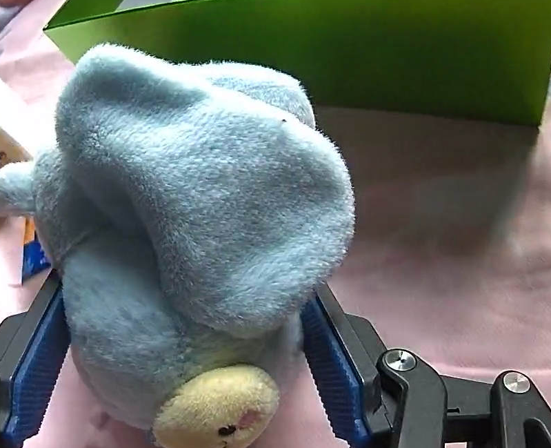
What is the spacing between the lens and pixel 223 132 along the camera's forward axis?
0.270 ft

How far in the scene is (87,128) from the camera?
0.267 ft

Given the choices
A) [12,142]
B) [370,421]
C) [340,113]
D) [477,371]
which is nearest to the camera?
[370,421]

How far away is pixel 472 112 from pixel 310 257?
0.414 ft

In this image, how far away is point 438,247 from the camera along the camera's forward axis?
154 millimetres

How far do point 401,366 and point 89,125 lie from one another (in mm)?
84

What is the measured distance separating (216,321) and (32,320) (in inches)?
1.78

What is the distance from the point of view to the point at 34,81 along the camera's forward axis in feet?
1.054

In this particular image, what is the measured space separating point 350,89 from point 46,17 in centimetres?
39.3

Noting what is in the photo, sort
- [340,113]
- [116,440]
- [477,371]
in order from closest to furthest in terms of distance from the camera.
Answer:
[477,371] < [116,440] < [340,113]

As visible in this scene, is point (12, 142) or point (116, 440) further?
point (12, 142)

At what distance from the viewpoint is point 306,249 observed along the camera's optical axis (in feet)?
0.289

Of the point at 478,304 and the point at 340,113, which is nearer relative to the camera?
the point at 478,304

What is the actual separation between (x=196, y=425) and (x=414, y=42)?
14.5cm

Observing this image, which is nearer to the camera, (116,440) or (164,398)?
(164,398)

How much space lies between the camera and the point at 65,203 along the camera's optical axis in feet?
0.305

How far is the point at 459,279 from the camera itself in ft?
0.477

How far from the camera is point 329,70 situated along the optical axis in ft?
0.587

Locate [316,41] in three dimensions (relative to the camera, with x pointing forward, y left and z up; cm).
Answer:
(16.4, -1.9, 7.4)

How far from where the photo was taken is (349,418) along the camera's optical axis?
0.264 feet

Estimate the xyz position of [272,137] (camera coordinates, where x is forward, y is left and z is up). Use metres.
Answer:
(0.085, 0.001, 0.018)

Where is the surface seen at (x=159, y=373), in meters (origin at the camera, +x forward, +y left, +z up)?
(0.082, 0.022, -0.031)
